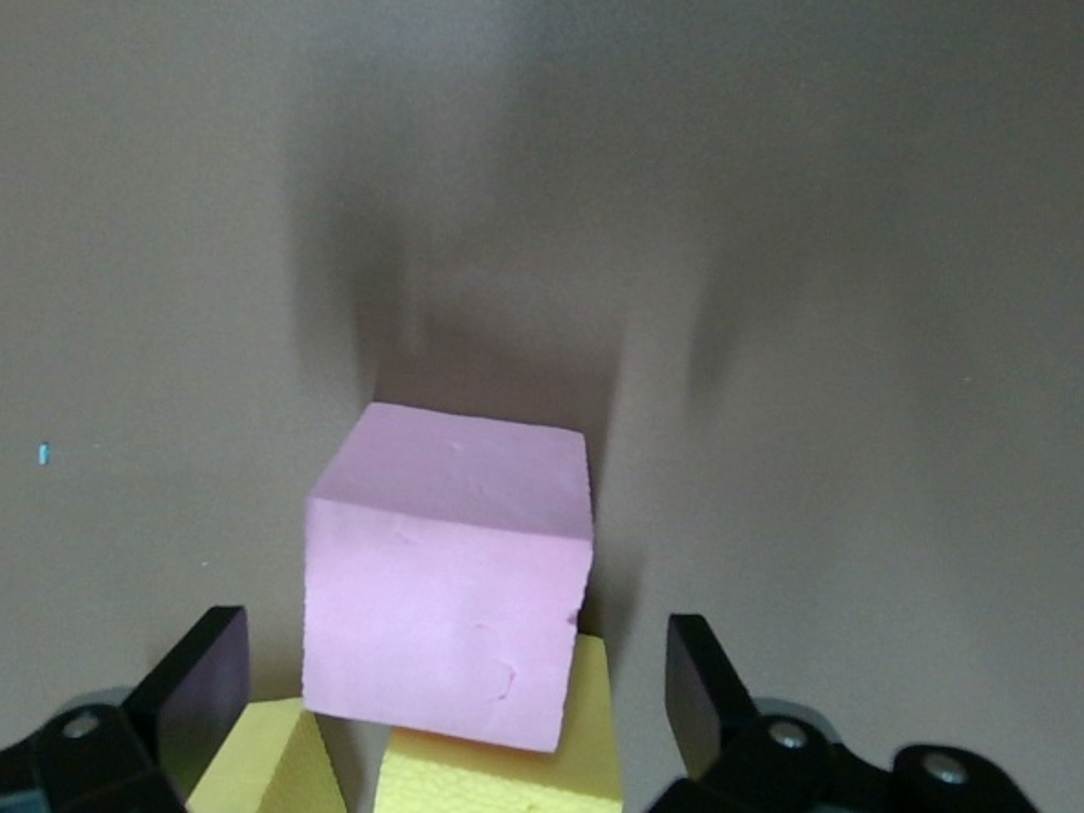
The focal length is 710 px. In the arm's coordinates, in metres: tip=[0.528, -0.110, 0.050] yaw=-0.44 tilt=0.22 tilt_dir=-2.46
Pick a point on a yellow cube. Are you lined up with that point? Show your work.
Yellow cube: at (430, 775)
Spot straight below the gripper: (458, 649)
Gap right in the picture ~ -0.008 m
Gap up in the picture ~ -0.035 m
Picture right, in the arm's axes = (cos(yaw), sin(yaw)) = (cos(-0.44), sin(-0.44)) = (0.905, -0.426)
Picture up, in the arm's axes = (-sin(yaw), cos(yaw)) = (0.426, 0.905)
Move = gap right * picture right + gap up * picture up = -0.008 * (0.905, -0.426) + (-0.035) * (0.426, 0.905) = (-0.022, -0.028) m
Target = tip + move = (0.528, -0.110) + (-0.022, -0.028) = (0.506, -0.138) m
Distance to move = sqrt((-0.022)**2 + (-0.028)**2) = 0.036 m
Lined up (within 0.02 m)? 0.036 >= 0.02, so no
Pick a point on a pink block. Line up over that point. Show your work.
Pink block: at (446, 520)
Spot straight below the gripper: (458, 649)
Gap right in the picture ~ -0.001 m
Gap up in the picture ~ 0.034 m
Picture right, in the arm's axes = (cos(yaw), sin(yaw)) = (cos(-0.44), sin(-0.44)) = (0.905, -0.426)
Picture up, in the arm's axes = (-sin(yaw), cos(yaw)) = (0.426, 0.905)
Move = gap right * picture right + gap up * picture up = -0.001 * (0.905, -0.426) + 0.034 * (0.426, 0.905) = (0.014, 0.031) m
Target = tip + move = (0.528, -0.110) + (0.014, 0.031) = (0.542, -0.079) m
Distance to move = sqrt(0.014**2 + 0.031**2) = 0.034 m
Lined up before the move (within 0.02 m)? 0.034 >= 0.02, so no
